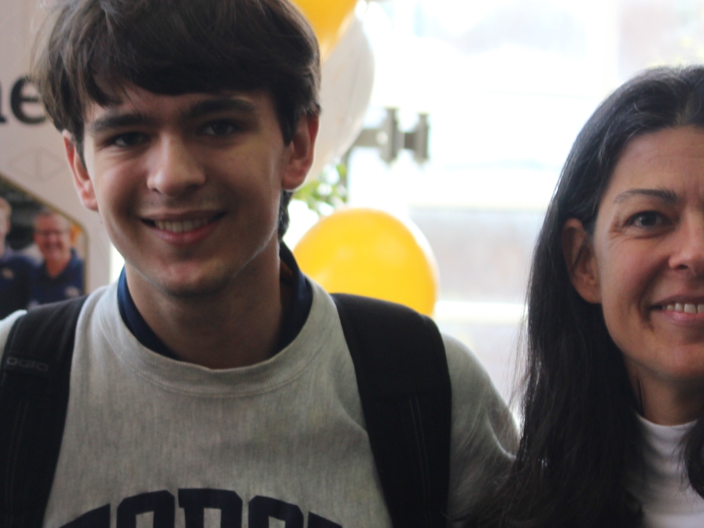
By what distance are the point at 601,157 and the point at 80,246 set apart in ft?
3.70

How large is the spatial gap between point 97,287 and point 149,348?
0.83m

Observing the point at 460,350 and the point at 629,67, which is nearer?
the point at 460,350

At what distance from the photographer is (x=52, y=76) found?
4.62 ft

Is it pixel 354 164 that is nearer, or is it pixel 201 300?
pixel 201 300

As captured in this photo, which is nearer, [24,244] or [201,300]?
[201,300]

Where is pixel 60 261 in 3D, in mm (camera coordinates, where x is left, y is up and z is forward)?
(602, 6, 2180)

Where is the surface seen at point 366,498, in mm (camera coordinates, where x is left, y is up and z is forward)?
(-18, -306, 1422)

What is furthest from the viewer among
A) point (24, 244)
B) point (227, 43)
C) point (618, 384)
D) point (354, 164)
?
point (354, 164)

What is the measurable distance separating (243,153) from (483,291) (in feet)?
14.9

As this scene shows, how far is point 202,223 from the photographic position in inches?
52.4

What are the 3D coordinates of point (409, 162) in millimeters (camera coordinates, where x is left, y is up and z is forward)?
(-286, 514, 5574)

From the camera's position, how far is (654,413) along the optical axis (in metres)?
1.51

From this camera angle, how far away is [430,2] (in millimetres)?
5691

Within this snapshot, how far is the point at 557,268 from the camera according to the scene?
160 centimetres

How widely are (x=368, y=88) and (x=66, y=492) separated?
2.03m

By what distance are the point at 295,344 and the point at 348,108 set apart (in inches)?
66.8

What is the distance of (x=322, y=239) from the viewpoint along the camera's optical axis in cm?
310

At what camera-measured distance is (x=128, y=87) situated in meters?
1.31

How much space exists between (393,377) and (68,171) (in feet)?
3.22

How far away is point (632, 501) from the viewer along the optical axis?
1.47 m

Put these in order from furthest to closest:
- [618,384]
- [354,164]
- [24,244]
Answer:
[354,164]
[24,244]
[618,384]

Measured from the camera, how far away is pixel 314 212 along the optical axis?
413 cm
